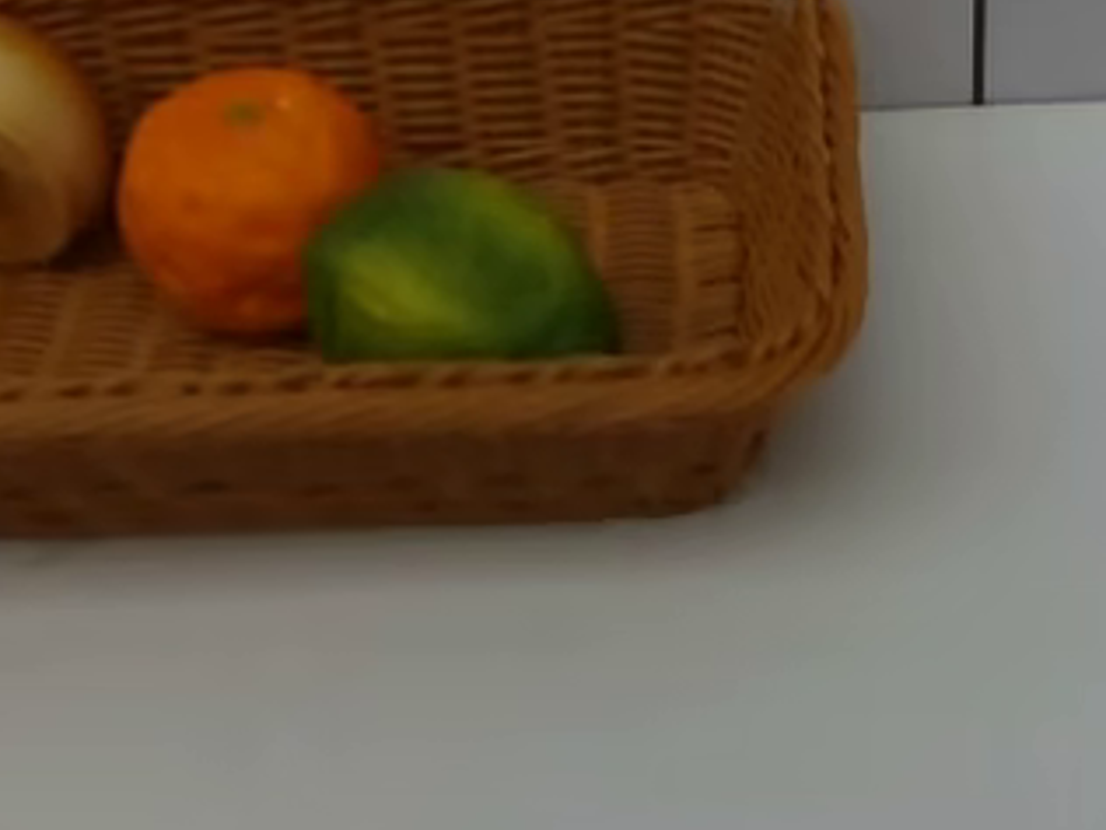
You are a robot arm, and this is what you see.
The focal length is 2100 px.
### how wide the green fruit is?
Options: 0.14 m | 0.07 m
0.07 m

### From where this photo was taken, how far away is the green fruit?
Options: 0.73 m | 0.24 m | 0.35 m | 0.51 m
0.51 m

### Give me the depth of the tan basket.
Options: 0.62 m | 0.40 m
0.62 m

